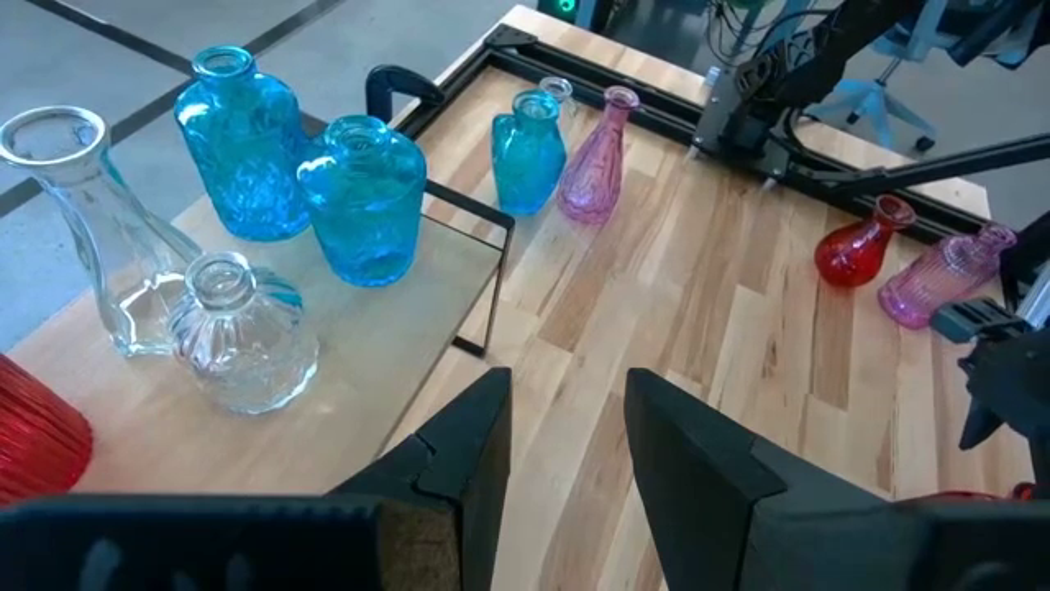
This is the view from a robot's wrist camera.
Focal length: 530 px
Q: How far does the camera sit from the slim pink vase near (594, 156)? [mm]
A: 556 mm.
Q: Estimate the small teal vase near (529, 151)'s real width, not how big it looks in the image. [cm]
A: 7.2 cm.
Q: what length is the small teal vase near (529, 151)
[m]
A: 0.127 m.
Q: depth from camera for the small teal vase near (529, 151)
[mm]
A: 521 mm.
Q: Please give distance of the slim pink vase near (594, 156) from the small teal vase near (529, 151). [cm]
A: 7.7 cm.
